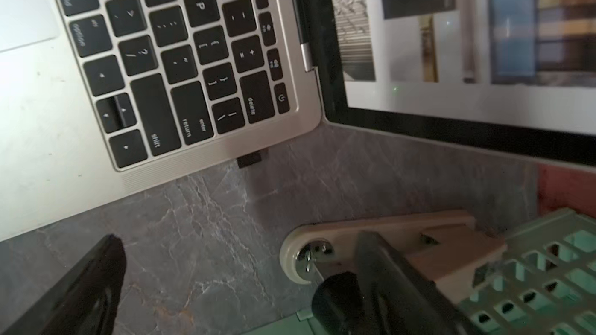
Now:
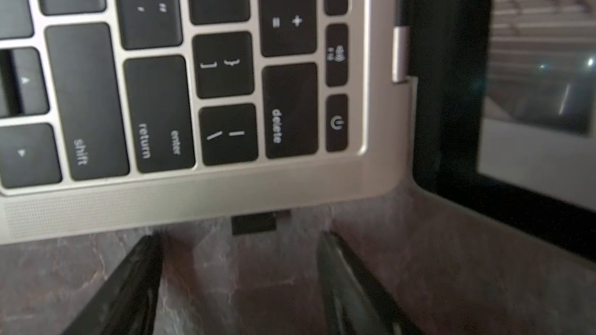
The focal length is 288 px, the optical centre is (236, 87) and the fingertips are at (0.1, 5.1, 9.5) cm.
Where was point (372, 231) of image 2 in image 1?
[315, 153]
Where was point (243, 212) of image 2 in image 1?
[242, 154]
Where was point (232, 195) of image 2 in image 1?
[235, 146]
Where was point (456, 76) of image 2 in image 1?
[331, 63]
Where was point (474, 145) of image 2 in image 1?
[344, 94]
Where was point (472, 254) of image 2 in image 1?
[373, 155]
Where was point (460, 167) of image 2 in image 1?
[342, 106]
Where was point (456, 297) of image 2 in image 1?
[370, 181]
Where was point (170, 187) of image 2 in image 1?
[203, 149]
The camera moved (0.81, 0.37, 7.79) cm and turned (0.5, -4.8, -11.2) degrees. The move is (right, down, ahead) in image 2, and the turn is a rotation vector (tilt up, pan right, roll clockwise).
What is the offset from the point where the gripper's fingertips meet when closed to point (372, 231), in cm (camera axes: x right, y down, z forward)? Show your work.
In image 1: (315, 153)
Lens distortion: small
Corrected for the turn = (315, 153) rotated by (-0.5, 4.8, 11.2) degrees = (327, 174)
Parallax in y = 174 − 231 = -57 px
Pixels from centre = 174 − 87 = 87 px
Depth = (focal length × move down − pixels from centre × move ahead) / parallax = (288 × 0.37 − 87 × 7.79) / (-57) = (106.56 − 677.73) / (-57) = -571.17 / (-57) = 10.0 cm
Right of the camera ≈ 4.7 cm
Down from the camera ≈ 4.7 cm
Offset = (right, down, depth) − fingertips = (4.7, 4.7, 10.0) − (0.1, 5.1, 9.5) = (4.6, -0.4, 0.5) cm
If I closed now, would that point be between the fingertips? maybe
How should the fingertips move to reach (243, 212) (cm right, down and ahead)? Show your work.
In image 1: (242, 154)
Lens distortion: small
Corrected for the turn = (242, 154) rotated by (-0.5, 4.8, 11.2) degrees = (253, 159)
Parallax in y = 159 − 212 = -53 px
Pixels from centre = 159 − 87 = 72 px
Depth = (focal length × move down − pixels from centre × move ahead) / parallax = (288 × 0.37 − 72 × 7.79) / (-53) = (106.56 − 560.88) / (-53) = -454.32 / (-53) = 8.6 cm
Right of the camera ≈ 0.2 cm
Down from the camera ≈ 3.5 cm
Offset = (right, down, depth) − fingertips = (0.2, 3.5, 8.6) − (0.1, 5.1, 9.5) = (0.1, -1.6, -0.9) cm
If I closed now, would that point be between the fingertips? no
